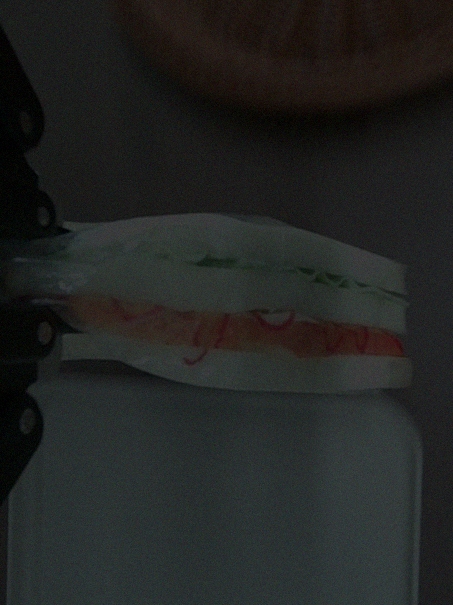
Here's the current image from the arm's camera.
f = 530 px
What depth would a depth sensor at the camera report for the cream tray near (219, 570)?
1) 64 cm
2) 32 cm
2
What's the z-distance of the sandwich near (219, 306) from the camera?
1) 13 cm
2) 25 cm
1
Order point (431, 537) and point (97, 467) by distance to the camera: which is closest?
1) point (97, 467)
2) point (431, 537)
2
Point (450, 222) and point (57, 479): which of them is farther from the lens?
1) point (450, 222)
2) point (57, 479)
2
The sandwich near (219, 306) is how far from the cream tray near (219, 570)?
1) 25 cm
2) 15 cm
1
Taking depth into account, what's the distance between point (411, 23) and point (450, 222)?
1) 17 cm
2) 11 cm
2
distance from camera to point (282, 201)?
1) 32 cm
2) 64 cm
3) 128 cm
1
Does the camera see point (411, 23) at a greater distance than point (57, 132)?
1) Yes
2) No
2
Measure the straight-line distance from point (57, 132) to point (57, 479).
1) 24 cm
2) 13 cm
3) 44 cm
1
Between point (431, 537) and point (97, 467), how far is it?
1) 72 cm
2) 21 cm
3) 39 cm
2
